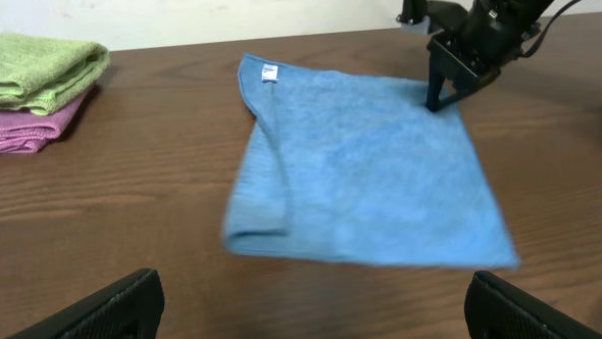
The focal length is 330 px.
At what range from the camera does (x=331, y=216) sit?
29.5 cm

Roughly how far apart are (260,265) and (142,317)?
17.6 cm

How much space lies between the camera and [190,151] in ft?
1.182

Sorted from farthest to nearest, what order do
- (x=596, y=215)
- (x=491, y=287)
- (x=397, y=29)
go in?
(x=397, y=29)
(x=596, y=215)
(x=491, y=287)

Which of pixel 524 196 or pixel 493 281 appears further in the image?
pixel 524 196

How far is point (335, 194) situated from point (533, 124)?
287mm

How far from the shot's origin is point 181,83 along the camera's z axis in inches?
18.48

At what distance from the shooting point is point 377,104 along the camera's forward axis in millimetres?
433

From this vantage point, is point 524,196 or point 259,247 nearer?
point 259,247

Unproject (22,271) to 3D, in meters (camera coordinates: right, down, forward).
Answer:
(-0.210, 0.077, 0.255)

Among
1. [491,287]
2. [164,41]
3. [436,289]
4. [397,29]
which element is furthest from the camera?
[397,29]

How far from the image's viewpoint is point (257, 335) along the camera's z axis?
0.726 feet

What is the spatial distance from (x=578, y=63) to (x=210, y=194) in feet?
2.047

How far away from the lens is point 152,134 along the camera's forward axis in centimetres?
38.2

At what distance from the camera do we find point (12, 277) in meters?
0.252

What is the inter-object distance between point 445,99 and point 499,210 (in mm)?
155

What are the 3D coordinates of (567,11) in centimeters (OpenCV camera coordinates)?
(60.1, -35.5, 71.9)

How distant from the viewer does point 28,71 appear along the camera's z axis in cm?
35.8

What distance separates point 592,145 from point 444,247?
10.36 inches

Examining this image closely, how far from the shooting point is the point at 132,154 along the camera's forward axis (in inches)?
14.03

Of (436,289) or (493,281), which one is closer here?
(493,281)

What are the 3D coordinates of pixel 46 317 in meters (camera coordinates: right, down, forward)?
(-0.174, 0.101, 0.230)

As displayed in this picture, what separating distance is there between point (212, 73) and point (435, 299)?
0.417 meters
